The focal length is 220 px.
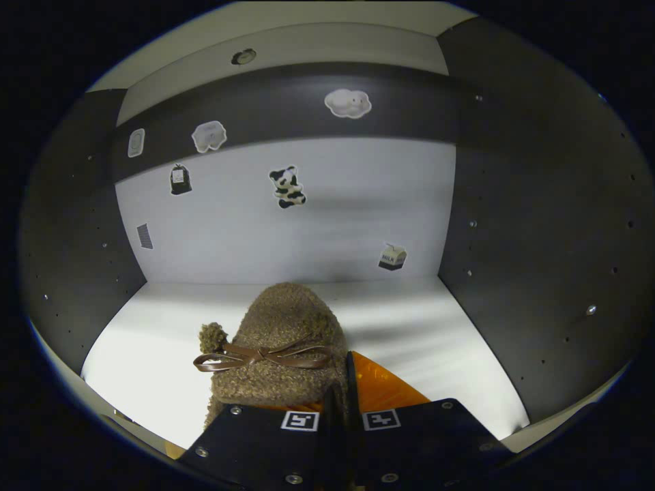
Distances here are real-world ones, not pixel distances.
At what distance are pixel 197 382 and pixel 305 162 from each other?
0.912 feet

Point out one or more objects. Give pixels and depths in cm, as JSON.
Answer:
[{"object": "furry shoe", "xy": [281, 344], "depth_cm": 10.6}]

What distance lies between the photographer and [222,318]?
0.758 feet

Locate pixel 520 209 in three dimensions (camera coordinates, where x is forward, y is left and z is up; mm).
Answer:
(124, -159, 36)

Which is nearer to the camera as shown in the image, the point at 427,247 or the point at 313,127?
the point at 313,127

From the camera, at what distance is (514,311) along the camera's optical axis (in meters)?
0.13

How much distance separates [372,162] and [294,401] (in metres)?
0.24

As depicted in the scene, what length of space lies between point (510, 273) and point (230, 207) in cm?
30.6

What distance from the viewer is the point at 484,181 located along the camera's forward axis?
17.0cm

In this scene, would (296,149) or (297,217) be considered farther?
(297,217)

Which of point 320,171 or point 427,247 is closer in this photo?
point 320,171

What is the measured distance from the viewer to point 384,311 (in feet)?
0.78

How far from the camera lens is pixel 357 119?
0.19m

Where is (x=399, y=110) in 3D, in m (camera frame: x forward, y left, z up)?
(0.186, -0.077, 0.171)

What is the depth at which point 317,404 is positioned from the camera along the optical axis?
77 mm

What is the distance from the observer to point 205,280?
29.1 centimetres

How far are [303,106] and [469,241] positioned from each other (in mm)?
251

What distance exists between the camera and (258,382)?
0.265ft
